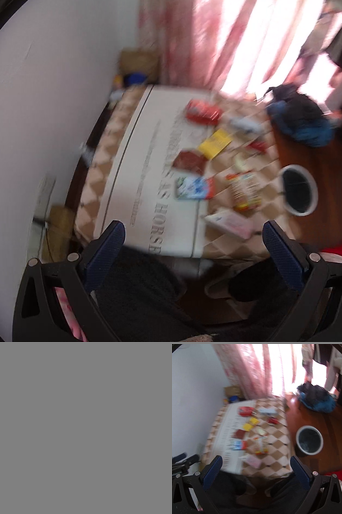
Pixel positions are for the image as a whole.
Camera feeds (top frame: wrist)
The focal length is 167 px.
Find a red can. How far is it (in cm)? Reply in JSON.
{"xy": [203, 113], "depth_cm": 45.8}
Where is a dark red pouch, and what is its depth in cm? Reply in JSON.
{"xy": [190, 161], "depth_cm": 42.3}
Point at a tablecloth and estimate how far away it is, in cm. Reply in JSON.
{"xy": [142, 162], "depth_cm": 42.5}
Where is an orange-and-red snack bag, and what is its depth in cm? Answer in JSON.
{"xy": [245, 191], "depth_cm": 41.1}
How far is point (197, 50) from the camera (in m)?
0.818
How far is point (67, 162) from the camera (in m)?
0.662
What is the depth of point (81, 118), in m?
0.719
